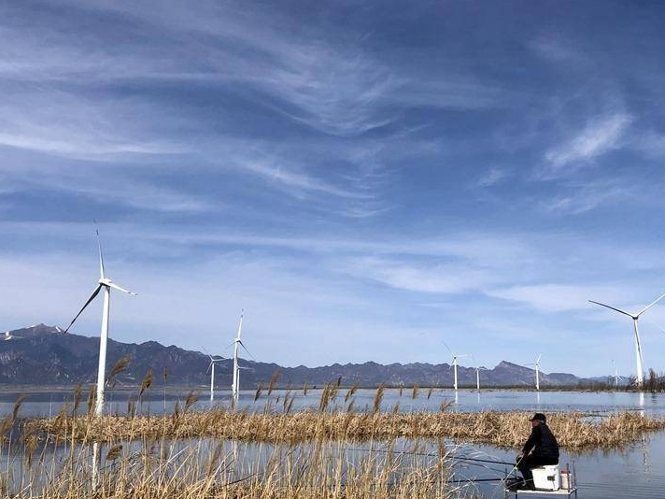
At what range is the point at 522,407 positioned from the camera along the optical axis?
68540mm

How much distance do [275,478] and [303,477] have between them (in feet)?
2.53

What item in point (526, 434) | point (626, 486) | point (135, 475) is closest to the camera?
point (135, 475)

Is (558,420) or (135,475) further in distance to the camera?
(558,420)

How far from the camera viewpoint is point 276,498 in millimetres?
9932

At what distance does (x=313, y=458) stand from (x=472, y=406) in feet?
215

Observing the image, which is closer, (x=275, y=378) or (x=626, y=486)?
(x=275, y=378)

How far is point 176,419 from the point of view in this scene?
8.99 m

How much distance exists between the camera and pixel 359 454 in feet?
68.9

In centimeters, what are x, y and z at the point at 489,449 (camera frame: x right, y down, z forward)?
(713, 905, 2835)

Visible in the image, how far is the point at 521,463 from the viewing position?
48.0 ft

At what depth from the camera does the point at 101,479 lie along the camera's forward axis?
9.31 meters

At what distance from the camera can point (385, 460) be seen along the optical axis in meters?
11.3

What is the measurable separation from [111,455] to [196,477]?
5.19 ft

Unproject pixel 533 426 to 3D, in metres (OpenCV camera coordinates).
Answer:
(4.80, 4.24, 14.86)

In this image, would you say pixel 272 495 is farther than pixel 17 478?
No

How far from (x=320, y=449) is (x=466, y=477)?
11.8 meters

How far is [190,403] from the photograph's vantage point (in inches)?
363

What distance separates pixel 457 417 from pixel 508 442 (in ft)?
27.4

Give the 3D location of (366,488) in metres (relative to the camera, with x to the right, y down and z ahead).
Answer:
(0.53, 3.63, 9.66)

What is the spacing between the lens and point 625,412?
3630cm

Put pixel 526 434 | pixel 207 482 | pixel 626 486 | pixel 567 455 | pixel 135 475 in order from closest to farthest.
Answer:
pixel 207 482 < pixel 135 475 < pixel 626 486 < pixel 567 455 < pixel 526 434

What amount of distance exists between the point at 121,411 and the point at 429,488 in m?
56.3
